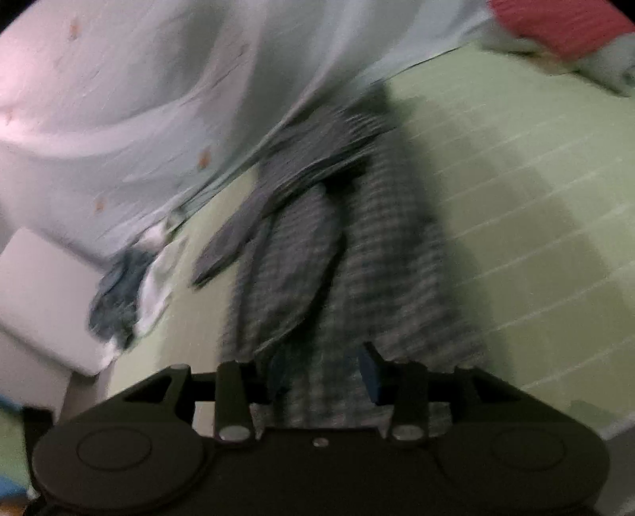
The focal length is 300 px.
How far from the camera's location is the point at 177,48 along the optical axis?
441 mm

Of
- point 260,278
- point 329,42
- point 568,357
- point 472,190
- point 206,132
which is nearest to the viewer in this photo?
point 568,357

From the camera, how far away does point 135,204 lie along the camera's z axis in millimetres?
777

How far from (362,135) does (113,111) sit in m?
0.666

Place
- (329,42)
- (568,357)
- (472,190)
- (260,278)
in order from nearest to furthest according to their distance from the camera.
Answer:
(568,357)
(472,190)
(260,278)
(329,42)

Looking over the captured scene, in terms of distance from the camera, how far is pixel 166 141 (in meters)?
0.613

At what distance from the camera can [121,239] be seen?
2.830ft

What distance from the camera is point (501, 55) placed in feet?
1.082

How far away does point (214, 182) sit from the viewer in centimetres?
74.4

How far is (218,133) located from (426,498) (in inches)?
28.78

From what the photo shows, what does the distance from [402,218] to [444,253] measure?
5.6 cm

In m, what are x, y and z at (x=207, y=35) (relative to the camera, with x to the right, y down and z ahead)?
(-0.239, -0.502, 0.428)

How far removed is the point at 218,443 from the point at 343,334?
0.608 feet

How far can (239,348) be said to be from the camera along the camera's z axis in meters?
0.295

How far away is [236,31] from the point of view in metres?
0.427

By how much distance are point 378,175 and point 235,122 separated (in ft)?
1.462

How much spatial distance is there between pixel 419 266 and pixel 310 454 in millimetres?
207

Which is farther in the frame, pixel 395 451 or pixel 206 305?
pixel 206 305

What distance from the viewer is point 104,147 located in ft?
1.956

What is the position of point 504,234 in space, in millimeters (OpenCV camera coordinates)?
(150, -33, 207)

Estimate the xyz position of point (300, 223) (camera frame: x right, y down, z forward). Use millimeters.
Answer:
(-25, -59, 332)

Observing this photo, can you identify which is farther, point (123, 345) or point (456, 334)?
point (123, 345)

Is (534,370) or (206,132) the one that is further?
(206,132)
